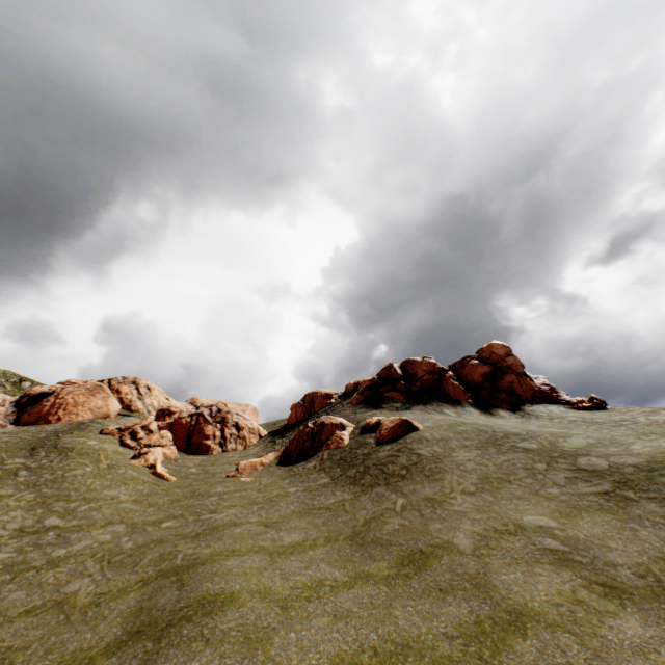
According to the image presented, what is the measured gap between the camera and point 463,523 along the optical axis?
40.8 feet

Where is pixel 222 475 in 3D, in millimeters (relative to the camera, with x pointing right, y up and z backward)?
(-8381, -10923, -25422)

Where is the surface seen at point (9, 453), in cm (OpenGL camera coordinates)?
(-2283, -857, -2353)

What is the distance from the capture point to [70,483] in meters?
20.4

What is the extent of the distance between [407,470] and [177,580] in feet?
37.7

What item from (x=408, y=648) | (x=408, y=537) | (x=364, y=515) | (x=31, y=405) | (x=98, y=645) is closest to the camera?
(x=408, y=648)

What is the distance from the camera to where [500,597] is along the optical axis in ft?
28.2

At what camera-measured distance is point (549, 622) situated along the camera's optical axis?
7684 millimetres

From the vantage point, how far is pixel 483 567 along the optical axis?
981cm

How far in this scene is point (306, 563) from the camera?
36.7 ft

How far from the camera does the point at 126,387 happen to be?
6081 cm

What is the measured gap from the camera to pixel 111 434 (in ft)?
99.6

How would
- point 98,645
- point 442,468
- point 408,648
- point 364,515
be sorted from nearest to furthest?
point 408,648 → point 98,645 → point 364,515 → point 442,468

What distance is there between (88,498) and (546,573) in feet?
73.1

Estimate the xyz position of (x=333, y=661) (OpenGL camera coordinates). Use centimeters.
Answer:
(1, -684, -692)

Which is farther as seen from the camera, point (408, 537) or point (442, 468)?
point (442, 468)

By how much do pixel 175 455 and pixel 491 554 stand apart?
28.3m

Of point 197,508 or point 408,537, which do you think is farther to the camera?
point 197,508

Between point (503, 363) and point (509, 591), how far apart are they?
3232 cm

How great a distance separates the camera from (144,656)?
751 cm

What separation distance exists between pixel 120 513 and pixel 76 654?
34.5ft

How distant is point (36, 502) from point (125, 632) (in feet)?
46.5

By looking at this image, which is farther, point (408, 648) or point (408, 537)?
point (408, 537)
